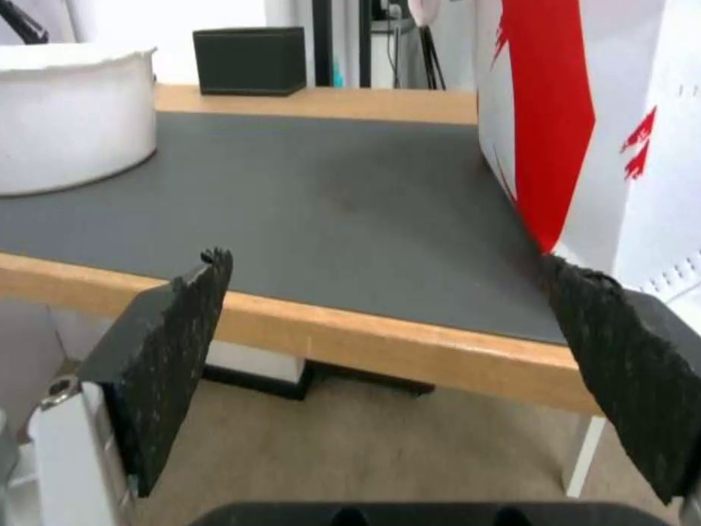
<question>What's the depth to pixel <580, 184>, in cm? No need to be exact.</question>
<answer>Approximately 19 centimeters.</answer>
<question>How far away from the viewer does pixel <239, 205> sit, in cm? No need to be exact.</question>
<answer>Approximately 35 centimeters.</answer>
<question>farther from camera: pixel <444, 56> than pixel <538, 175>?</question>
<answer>Yes.</answer>
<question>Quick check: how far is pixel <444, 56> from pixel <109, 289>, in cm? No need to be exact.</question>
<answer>Approximately 290 centimeters.</answer>
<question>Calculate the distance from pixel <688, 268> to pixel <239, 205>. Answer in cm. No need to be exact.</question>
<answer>Approximately 33 centimeters.</answer>
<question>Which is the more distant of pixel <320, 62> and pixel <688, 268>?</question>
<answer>Pixel <320, 62>.</answer>
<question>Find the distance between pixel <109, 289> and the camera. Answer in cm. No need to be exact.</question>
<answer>Approximately 27 centimeters.</answer>
